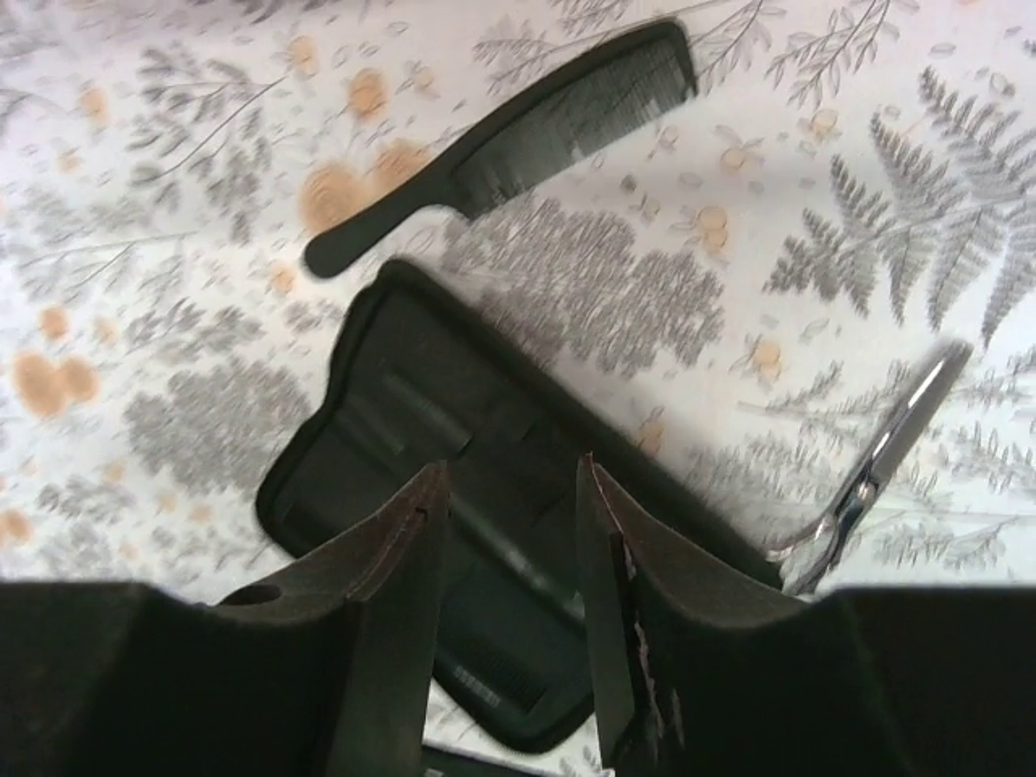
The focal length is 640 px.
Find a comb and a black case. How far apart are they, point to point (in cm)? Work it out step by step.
Comb: pixel (632, 80), depth ≈ 24.9 cm
Black case: pixel (429, 384), depth ≈ 29.3 cm
Difference across the image ≈ 14.6 cm
Depth difference = 29.3 - 24.9 = 4.4 cm
Straight-line distance = √(difference across the image² + depth difference²) = √(14.6² + 4.4²) = 15.2 cm
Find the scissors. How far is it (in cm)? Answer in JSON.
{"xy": [868, 478], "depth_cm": 26.7}
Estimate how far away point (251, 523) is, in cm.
40.2
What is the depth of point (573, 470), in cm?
27.4
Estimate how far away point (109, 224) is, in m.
0.364
